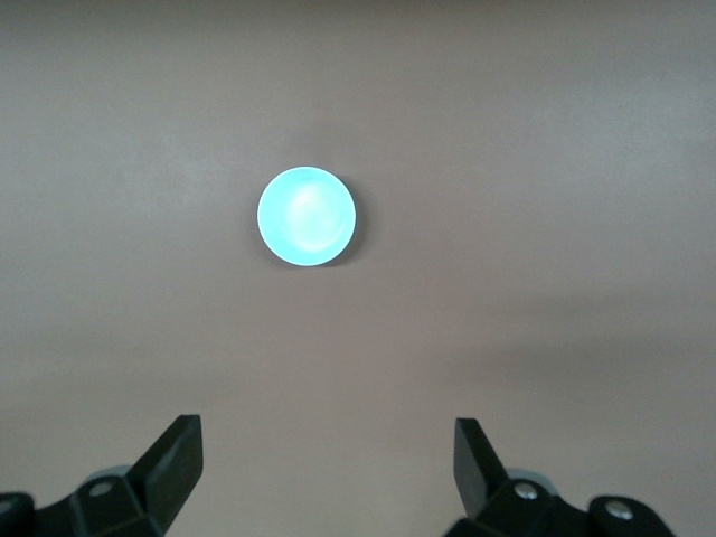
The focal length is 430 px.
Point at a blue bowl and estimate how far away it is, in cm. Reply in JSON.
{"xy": [308, 217], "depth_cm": 56.6}
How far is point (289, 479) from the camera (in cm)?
61.8
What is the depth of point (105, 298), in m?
0.60
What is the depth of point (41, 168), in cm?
57.7
